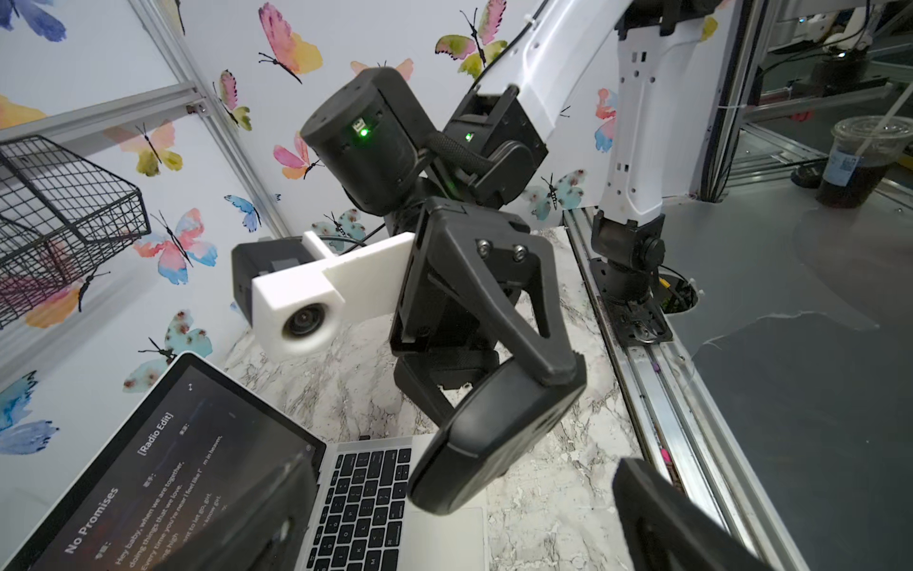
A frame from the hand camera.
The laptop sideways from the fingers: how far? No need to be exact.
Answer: 25 centimetres to the left
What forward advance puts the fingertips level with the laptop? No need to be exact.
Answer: about 15 centimetres
